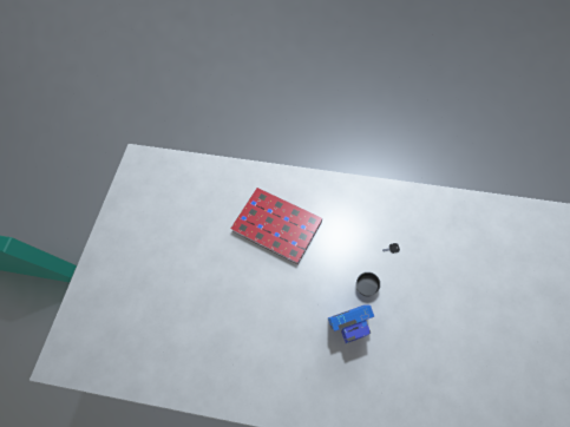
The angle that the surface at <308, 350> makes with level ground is 0°.
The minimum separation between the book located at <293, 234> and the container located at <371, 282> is 15.0 cm.
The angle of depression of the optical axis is 64°.
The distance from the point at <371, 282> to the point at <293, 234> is 23.3 cm.
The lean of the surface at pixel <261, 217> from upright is 90°.
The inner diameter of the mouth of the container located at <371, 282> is 5.7 cm.
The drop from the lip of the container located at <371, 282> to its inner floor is 2.4 cm.
